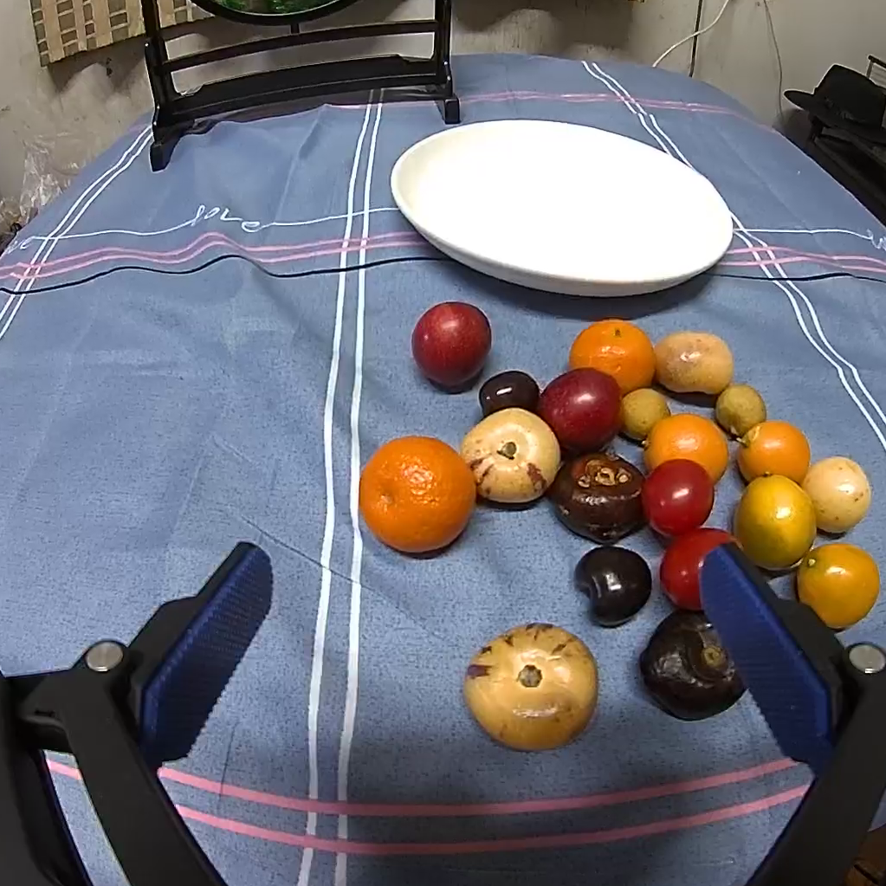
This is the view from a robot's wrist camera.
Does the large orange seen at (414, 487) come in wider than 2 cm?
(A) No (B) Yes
(B)
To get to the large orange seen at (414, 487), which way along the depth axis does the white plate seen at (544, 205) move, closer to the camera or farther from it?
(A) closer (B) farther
(A)
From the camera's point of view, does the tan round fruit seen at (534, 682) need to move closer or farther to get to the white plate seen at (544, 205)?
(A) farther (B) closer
(A)
